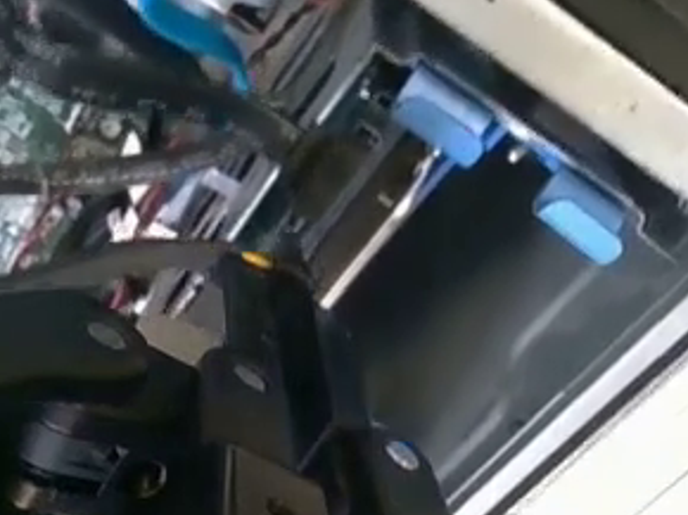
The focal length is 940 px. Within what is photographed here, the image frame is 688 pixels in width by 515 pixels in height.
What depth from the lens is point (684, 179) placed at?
155 mm

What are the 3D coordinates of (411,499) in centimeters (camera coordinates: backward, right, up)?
(-11.5, 0.8, -3.0)

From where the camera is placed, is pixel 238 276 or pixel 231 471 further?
pixel 238 276

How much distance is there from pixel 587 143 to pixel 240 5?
0.087 metres

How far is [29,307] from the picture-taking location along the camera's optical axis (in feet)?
0.343

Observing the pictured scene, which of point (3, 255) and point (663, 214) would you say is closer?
point (663, 214)

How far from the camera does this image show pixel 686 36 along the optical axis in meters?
0.145

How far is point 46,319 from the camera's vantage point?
4.12 inches

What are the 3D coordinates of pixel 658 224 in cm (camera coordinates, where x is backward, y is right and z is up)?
(-17.3, 5.5, 0.5)

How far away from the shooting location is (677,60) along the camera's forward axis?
0.146 metres

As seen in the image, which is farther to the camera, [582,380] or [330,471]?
[582,380]

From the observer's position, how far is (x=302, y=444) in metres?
0.129

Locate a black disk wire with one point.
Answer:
[32,188]

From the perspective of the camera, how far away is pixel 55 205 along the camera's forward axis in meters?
0.316

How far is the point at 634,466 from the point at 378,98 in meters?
0.267

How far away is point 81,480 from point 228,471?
22 mm

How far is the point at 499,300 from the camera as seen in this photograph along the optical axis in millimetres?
230

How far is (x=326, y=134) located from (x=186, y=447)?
3.17 inches
